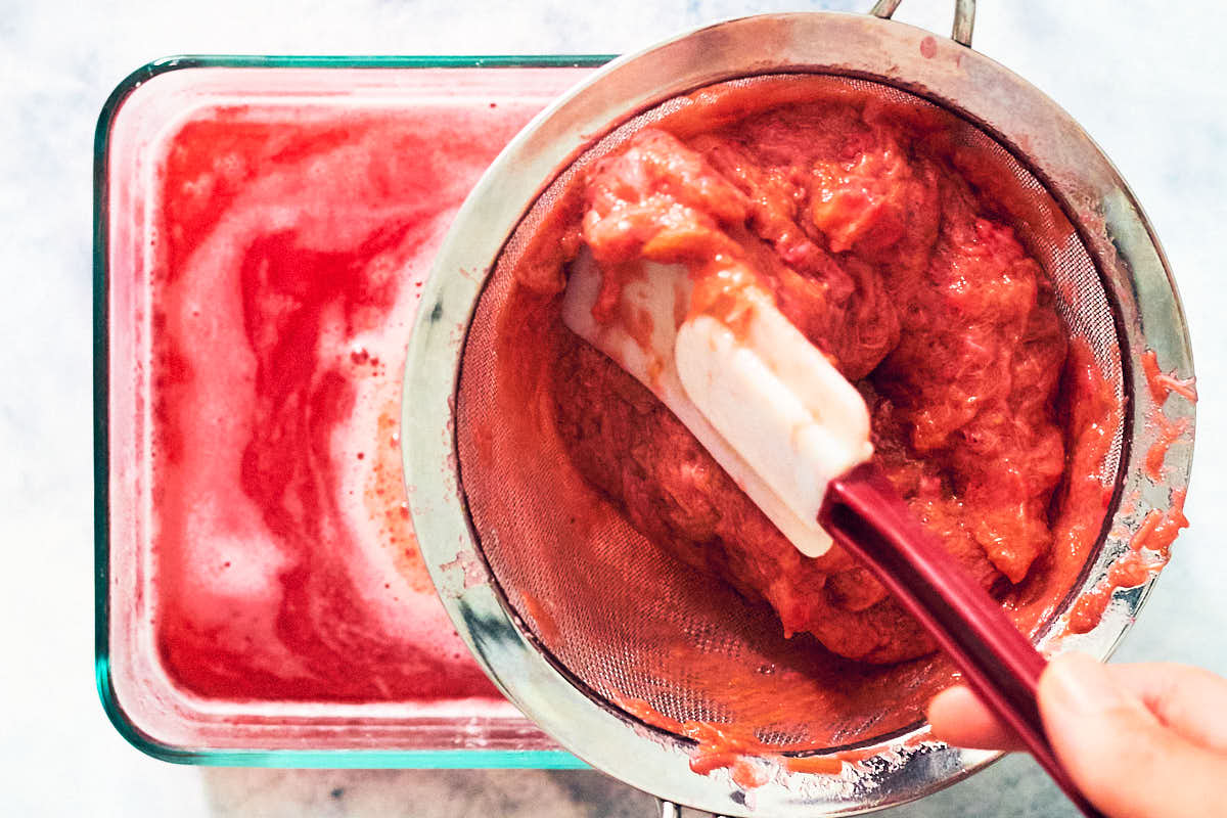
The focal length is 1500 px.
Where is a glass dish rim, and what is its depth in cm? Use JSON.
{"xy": [102, 451], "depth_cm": 36.6}
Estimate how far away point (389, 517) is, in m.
0.370
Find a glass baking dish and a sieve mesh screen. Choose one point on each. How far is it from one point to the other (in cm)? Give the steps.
Glass baking dish: at (281, 405), depth ≈ 36.8 cm
Sieve mesh screen: at (638, 580), depth ≈ 35.2 cm
Gap in the image plane ≈ 9.7 cm
Depth gap = 36.8 - 35.2 = 1.6 cm
Distance = √(gap in the image plane² + depth gap²) = √(9.7² + 1.6²) = 9.8 cm
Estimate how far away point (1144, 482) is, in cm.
31.8
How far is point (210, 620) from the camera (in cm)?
37.2
